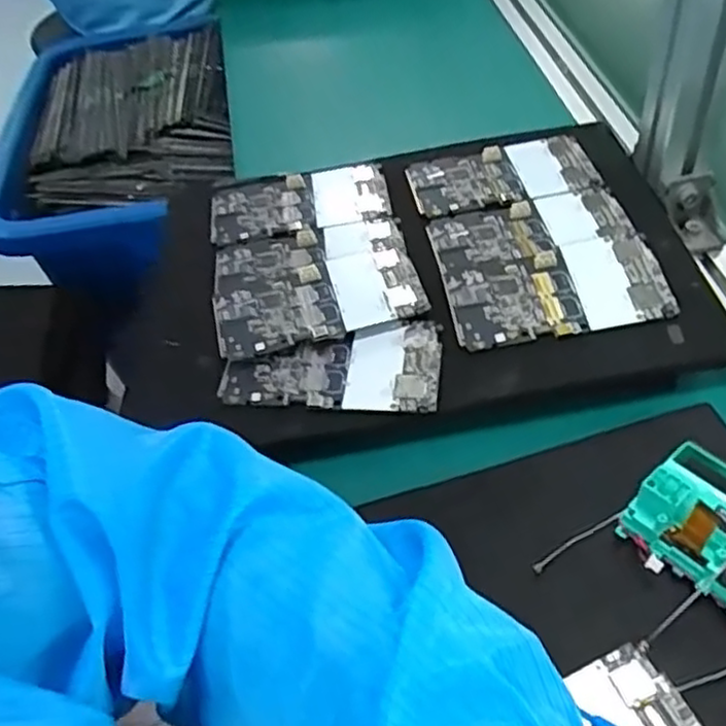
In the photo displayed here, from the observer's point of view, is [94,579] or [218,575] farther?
[218,575]

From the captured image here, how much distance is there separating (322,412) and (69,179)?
562mm

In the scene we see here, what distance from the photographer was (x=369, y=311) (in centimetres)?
45.5

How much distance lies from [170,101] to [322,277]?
574mm

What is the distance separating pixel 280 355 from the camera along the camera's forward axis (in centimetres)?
44.8

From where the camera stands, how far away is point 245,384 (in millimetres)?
441

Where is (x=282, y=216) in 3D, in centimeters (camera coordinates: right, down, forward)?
(-5.9, -10.7, 53.2)

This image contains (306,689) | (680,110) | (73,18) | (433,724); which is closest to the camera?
(433,724)

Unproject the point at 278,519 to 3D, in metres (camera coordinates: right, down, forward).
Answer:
(-0.034, 0.063, 0.291)

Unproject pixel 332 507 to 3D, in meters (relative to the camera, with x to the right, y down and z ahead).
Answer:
(-0.013, 0.060, 0.303)

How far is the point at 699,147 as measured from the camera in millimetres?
488

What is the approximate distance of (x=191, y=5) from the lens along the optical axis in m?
1.139

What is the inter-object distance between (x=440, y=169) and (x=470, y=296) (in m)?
0.137

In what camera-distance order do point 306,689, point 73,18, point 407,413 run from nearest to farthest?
point 306,689 < point 407,413 < point 73,18

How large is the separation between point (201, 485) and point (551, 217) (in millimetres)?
317

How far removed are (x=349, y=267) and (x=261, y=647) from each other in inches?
10.62

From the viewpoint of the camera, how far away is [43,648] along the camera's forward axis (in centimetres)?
24.8

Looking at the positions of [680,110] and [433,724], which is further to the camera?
[680,110]

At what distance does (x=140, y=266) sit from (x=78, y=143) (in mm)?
260

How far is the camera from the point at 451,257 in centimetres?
48.2

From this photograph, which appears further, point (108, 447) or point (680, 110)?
point (680, 110)

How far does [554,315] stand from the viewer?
1.453ft

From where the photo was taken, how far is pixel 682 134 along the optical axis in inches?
18.98
